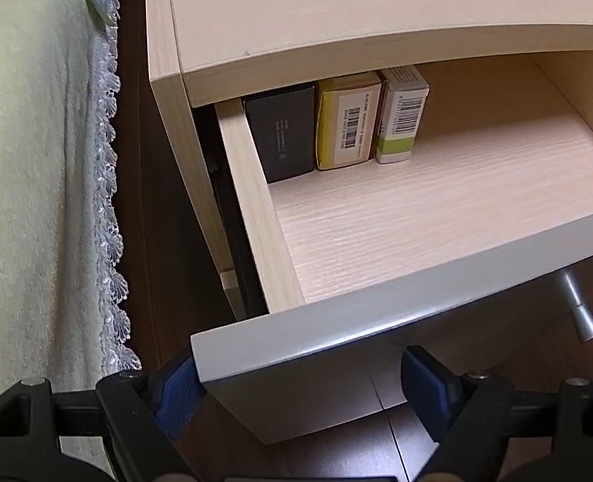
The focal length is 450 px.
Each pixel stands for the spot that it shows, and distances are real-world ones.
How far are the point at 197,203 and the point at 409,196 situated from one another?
0.146 m

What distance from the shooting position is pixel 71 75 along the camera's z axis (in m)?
0.492

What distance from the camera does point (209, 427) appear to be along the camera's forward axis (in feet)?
1.824

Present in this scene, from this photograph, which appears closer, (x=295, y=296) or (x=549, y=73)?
(x=295, y=296)

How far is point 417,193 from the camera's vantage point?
31.4cm

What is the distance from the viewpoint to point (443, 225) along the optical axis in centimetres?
30.0

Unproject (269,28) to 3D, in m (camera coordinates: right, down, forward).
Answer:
(-0.015, -0.109, 0.217)

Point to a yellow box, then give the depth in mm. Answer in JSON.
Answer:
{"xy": [347, 120], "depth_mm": 288}

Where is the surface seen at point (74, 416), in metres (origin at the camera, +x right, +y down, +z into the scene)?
(-0.050, 0.039, 0.088)

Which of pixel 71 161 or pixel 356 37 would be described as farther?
pixel 71 161

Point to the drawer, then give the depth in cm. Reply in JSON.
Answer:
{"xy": [429, 208], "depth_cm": 30.7}

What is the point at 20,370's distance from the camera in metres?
0.258

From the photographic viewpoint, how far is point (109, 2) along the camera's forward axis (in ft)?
2.543

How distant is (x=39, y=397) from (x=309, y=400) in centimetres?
9.3

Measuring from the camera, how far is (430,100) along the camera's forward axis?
0.364 meters

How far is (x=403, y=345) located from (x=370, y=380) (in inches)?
0.97

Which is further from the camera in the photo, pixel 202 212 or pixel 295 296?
pixel 202 212

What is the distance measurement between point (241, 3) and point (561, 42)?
0.203 m

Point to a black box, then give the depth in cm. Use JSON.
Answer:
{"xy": [281, 132], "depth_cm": 28.1}

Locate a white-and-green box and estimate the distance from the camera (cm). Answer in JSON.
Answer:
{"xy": [402, 114], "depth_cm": 29.0}

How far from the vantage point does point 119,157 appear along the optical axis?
0.796 metres
